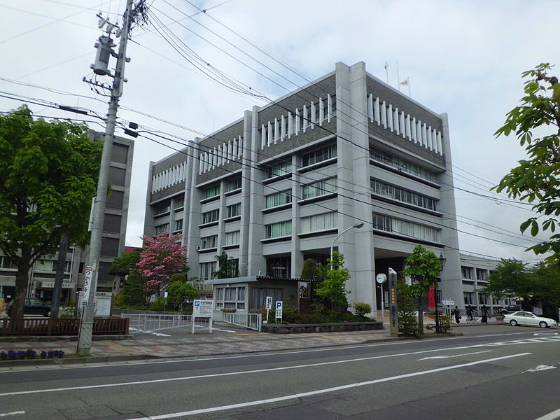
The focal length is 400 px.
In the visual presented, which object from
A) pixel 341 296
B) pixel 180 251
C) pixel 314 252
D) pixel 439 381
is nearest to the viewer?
pixel 439 381

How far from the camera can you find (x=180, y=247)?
54312 millimetres

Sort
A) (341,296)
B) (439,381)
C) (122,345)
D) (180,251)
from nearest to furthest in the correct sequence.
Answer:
(439,381)
(122,345)
(341,296)
(180,251)

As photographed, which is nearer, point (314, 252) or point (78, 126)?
point (78, 126)

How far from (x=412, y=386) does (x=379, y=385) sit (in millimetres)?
696

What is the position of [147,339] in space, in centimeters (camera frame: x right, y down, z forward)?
(-612, 599, 1861)

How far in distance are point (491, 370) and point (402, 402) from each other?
514 cm

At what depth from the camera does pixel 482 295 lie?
63281 millimetres

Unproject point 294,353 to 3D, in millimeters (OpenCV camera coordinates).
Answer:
(559, 5574, 15703)

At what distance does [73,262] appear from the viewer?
170ft

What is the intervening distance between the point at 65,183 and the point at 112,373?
10.2 metres

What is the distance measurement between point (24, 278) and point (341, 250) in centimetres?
2609

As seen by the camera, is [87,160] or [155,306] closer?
[87,160]

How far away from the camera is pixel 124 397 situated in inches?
286

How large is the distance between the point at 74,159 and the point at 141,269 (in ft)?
106

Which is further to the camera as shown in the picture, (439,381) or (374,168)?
(374,168)

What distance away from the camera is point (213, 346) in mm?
17203

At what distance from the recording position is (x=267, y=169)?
48.6 m

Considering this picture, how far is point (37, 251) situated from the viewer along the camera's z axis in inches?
747

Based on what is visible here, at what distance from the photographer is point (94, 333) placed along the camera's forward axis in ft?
57.9

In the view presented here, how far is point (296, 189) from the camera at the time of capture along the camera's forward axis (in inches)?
1705

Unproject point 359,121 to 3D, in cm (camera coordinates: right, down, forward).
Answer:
(770, -858, 3909)

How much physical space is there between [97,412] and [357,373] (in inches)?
245
